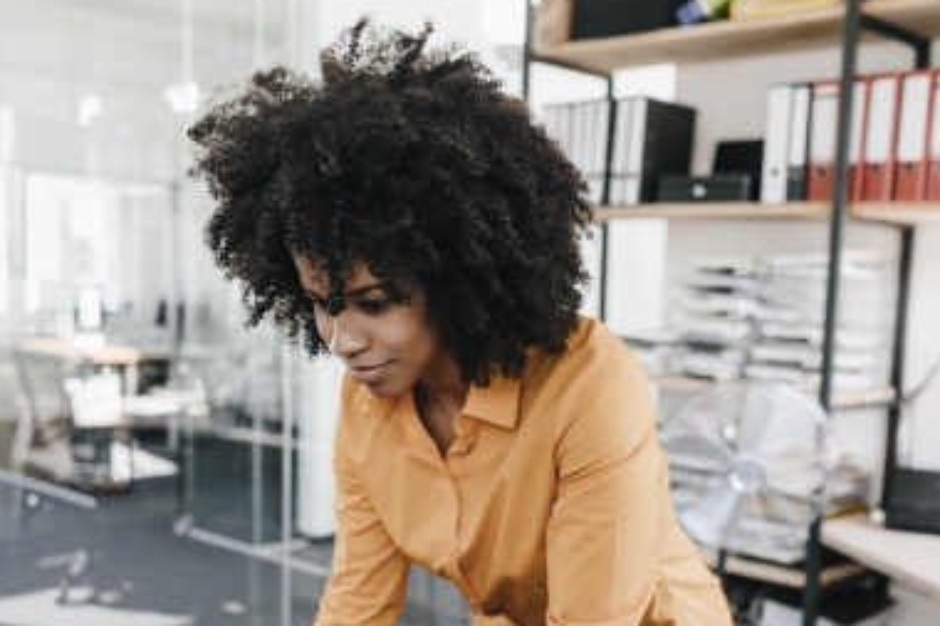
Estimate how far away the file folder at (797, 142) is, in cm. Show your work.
Opposite edges: (802, 83), (796, 200)
True span ≈ 28.5 cm
Apparent span = sqrt((802 - 796)^2 + (200 - 83)^2) = 117 px
Focal length ≈ 1120 px
Depth = focal length * true span / apparent span = 1120 * 28.5 / 117 = 272.8 cm
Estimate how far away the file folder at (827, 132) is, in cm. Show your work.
Opposite edges: (835, 81), (827, 200)
True span ≈ 28.5 cm
Apparent span = sqrt((835 - 827)^2 + (200 - 81)^2) = 119 px
Depth = focal length * true span / apparent span = 1120 * 28.5 / 119 = 268.2 cm
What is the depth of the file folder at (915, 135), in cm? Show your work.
Opposite edges: (917, 70), (907, 201)
True span ≈ 29.9 cm
Apparent span = sqrt((917 - 907)^2 + (201 - 70)^2) = 131 px
Depth = focal length * true span / apparent span = 1120 * 29.9 / 131 = 255.6 cm
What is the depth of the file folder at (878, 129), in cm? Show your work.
Opposite edges: (885, 74), (874, 201)
True span ≈ 29.3 cm
Apparent span = sqrt((885 - 874)^2 + (201 - 74)^2) = 127 px
Depth = focal length * true span / apparent span = 1120 * 29.3 / 127 = 258.4 cm
